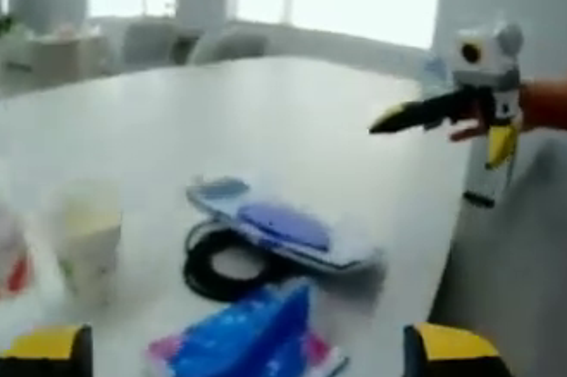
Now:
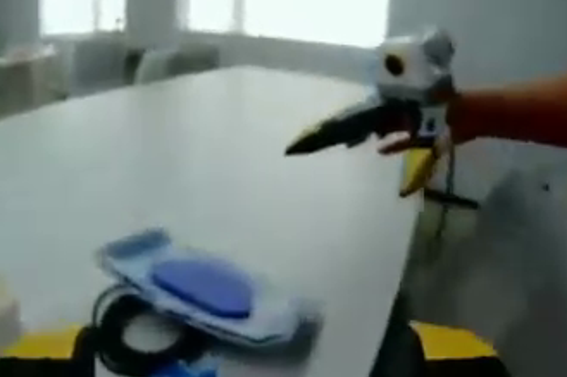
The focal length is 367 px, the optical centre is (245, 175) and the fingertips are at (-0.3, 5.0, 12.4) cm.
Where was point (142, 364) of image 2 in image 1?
[231, 289]
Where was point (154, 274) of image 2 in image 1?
[242, 213]
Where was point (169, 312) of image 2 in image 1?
[261, 241]
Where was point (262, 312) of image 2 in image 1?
[340, 248]
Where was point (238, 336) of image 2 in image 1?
[323, 263]
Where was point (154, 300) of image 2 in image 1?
[246, 231]
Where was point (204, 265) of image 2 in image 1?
[285, 207]
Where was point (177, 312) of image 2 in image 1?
[267, 240]
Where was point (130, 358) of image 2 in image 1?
[219, 285]
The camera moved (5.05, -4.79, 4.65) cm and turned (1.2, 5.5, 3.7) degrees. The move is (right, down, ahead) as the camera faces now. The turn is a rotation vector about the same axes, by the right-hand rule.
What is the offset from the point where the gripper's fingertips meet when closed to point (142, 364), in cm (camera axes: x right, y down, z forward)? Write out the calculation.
In image 1: (231, 289)
Lens distortion: too large to triangulate
Depth by eye: about 27.2 cm
Right of the camera: about -8.7 cm
Down from the camera: about 16.0 cm
From the fingertips = (right, down, depth) - fingertips = (-8.7, 16.0, 27.2) - (-0.3, 5.0, 12.4) = (-8.4, 11.0, 14.8) cm
If I closed now, would that point be between the fingertips? no
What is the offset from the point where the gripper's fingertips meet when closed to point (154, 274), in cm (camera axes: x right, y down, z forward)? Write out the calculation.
In image 1: (242, 213)
Lens distortion: too large to triangulate
Depth by eye: about 34.2 cm
Right of the camera: about -8.9 cm
Down from the camera: about 9.7 cm
From the fingertips = (right, down, depth) - fingertips = (-8.9, 9.7, 34.2) - (-0.3, 5.0, 12.4) = (-8.6, 4.7, 21.8) cm
If I closed now, would that point be between the fingertips? no
